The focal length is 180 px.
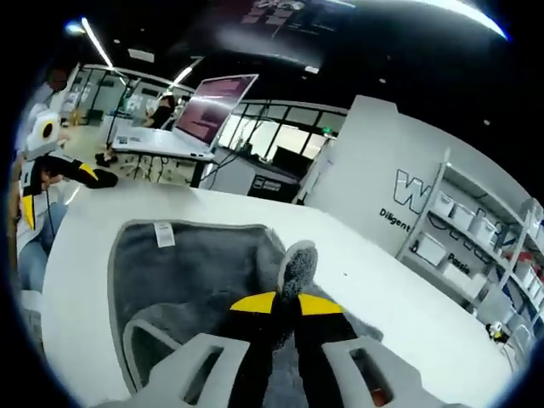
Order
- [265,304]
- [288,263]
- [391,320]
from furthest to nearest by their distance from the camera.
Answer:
[391,320], [288,263], [265,304]

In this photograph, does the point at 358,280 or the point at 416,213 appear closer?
the point at 358,280

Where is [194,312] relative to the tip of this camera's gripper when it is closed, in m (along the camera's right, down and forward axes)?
(-0.113, 0.061, 0.039)

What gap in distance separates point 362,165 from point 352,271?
242.8cm

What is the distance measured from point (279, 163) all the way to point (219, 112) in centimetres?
382.5

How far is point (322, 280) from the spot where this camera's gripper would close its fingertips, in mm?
271

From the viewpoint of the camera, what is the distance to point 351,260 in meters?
0.553

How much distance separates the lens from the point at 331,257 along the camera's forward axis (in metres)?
0.507

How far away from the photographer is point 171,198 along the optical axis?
0.401m

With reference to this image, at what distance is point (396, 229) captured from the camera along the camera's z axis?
86.31 inches

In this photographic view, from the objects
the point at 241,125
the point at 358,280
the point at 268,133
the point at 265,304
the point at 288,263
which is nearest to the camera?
the point at 265,304

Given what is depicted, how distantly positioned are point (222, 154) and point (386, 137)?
256.2 cm

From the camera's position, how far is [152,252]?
21.1cm

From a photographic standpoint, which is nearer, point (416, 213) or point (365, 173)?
point (416, 213)

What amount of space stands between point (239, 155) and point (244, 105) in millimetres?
4482

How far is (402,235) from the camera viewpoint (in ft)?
6.951

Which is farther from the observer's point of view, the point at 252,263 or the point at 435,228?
the point at 435,228

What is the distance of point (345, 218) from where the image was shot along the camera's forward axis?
265.7cm

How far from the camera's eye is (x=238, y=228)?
1.274 feet

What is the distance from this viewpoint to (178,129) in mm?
532

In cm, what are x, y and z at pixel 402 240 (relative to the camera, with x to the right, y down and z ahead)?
(169.6, 39.9, 211.2)

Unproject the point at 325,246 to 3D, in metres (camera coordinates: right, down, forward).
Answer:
(0.143, 0.115, 0.570)

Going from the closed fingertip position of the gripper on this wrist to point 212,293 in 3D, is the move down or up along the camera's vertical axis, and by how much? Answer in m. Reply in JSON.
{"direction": "down", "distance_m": 0.053}

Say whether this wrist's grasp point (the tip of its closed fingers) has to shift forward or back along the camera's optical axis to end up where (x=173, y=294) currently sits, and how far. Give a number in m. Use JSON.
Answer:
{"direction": "forward", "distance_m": 0.045}

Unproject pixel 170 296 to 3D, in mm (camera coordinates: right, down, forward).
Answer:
(-134, 101, 167)

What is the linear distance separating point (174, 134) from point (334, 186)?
251.6cm

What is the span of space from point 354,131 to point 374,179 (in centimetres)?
84.9
